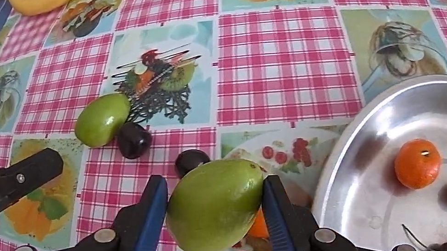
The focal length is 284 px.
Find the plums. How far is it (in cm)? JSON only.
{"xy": [134, 139], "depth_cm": 22.0}
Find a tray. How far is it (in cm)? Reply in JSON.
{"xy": [358, 175], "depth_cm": 18.3}
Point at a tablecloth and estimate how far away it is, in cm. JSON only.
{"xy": [279, 58], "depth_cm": 24.9}
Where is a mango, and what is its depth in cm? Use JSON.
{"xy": [216, 214], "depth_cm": 11.3}
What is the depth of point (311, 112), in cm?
22.0
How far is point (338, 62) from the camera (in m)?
0.235
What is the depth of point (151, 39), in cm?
29.4
